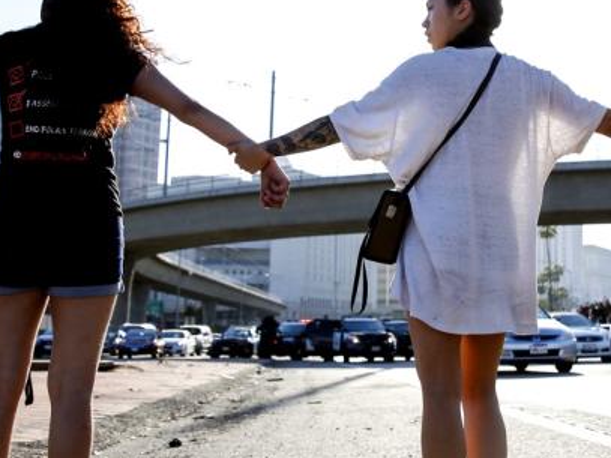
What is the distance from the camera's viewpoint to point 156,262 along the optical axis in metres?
76.5

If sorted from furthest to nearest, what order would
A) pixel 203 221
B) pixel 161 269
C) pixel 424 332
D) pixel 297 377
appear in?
pixel 161 269
pixel 203 221
pixel 297 377
pixel 424 332

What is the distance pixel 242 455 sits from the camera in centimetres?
576

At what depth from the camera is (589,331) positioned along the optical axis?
25.3 m

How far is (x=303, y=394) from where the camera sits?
41.3ft

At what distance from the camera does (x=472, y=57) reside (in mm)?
3071

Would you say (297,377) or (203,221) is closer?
(297,377)

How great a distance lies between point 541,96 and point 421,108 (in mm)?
440

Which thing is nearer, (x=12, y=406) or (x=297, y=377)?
(x=12, y=406)

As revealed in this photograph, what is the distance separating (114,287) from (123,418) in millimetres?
5519

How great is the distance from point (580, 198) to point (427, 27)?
124 ft

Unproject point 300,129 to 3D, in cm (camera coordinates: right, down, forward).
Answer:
(-1, -33, 314)

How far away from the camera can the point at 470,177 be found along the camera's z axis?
3.02 m

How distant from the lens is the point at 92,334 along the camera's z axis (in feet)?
10.1

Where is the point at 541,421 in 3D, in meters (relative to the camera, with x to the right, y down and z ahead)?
(1.79, 1.46, 7.13)

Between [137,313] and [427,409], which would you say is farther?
[137,313]

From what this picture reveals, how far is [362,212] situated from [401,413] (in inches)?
1388

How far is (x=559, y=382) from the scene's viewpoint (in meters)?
13.8

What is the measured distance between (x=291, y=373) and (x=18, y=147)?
729 inches

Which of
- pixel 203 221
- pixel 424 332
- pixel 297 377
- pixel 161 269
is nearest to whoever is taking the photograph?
pixel 424 332

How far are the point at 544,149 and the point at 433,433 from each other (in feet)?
3.38

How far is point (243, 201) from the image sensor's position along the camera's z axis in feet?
156

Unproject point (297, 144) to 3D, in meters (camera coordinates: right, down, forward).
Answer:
(-0.02, -0.28, 3.24)
